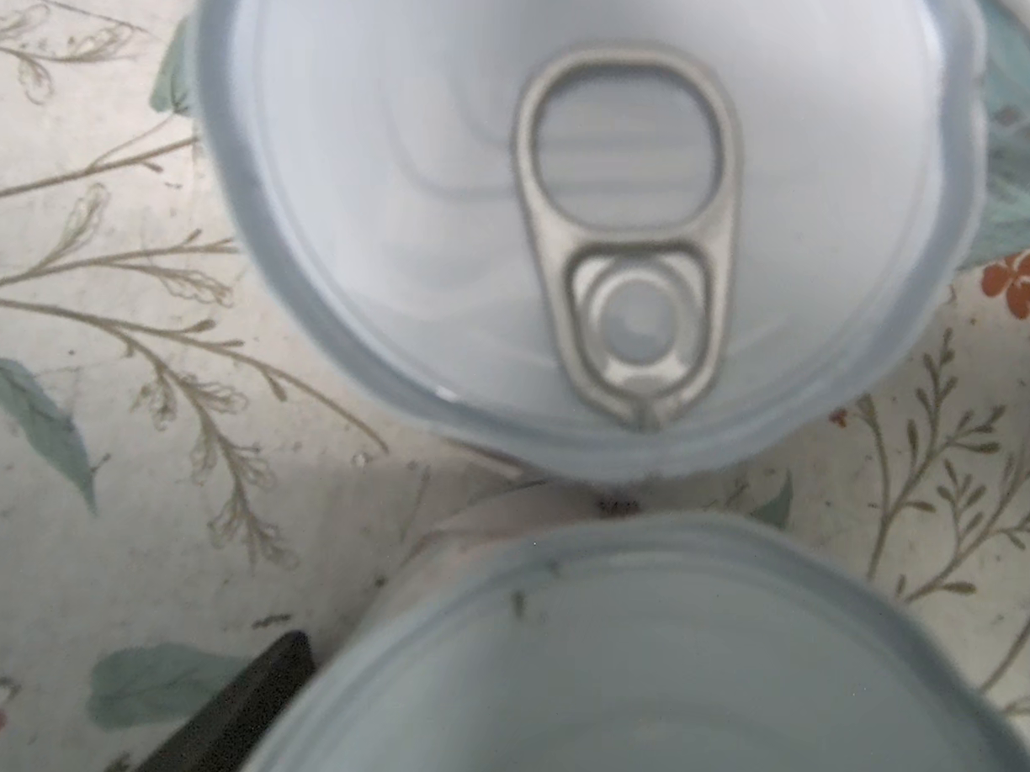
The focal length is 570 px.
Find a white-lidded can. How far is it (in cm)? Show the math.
Pixel: (588, 81)
Opposite edges: (215, 158), (983, 158)
Size in pixels = 983 − 215 = 768 px
Actual size ≈ 7.2 cm
Depth = focal length × actual size ÷ size in pixels = 570 × 7.2 ÷ 768 = 5.3 cm
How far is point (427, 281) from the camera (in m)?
0.050
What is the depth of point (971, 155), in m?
0.056
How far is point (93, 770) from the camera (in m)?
0.093
